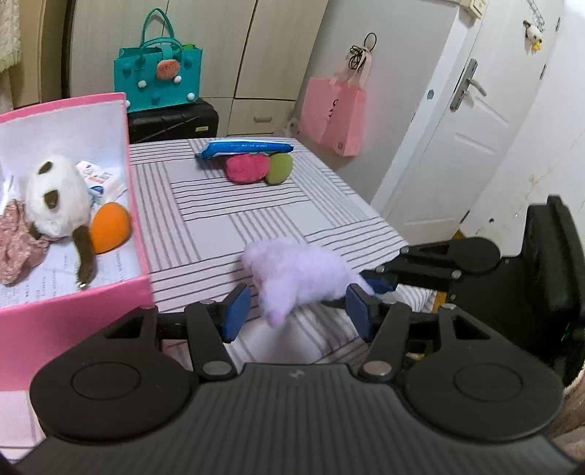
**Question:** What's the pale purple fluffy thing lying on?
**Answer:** A striped cloth or mat.

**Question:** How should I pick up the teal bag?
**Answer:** Lift it by its top handle, keeping it upright.

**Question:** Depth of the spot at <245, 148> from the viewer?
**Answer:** 0.358 metres

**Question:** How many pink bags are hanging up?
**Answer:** There is one pink bag hanging up.

